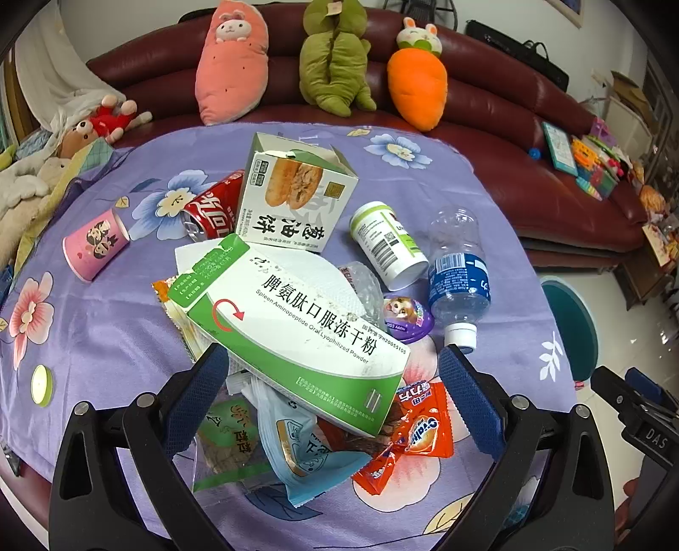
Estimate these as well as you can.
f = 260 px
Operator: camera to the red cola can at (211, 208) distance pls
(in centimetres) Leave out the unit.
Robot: 25.2
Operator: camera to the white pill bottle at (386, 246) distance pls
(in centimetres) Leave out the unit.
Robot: 25.0
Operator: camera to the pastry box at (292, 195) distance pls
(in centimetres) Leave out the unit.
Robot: 22.3
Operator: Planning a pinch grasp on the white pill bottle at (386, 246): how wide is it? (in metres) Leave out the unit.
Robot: 0.049
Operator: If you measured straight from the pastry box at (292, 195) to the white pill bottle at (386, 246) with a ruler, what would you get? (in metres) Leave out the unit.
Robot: 0.102
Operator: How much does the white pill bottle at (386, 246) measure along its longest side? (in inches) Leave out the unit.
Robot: 3.8
